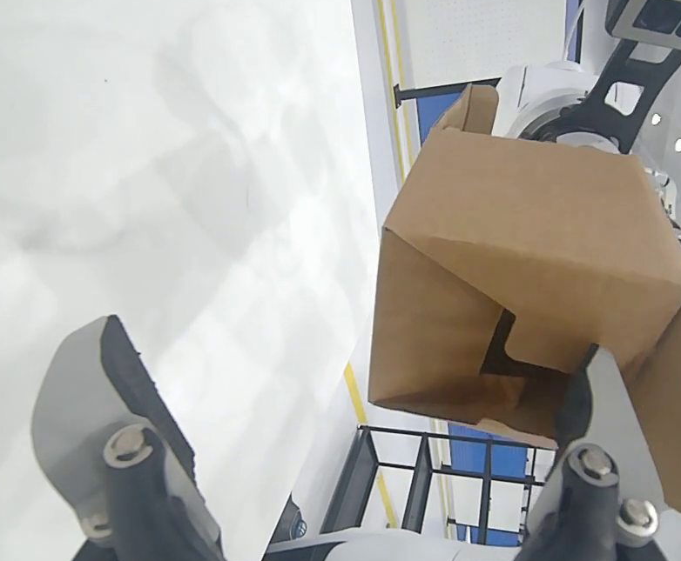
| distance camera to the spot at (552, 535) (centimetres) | 6.2 |
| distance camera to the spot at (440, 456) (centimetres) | 350.3 |
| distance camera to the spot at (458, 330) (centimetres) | 13.1 |
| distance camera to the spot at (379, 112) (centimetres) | 283.4 |
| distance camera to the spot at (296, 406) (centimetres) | 45.7 |
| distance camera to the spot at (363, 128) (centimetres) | 63.9 |
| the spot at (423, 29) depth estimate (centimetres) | 269.9 |
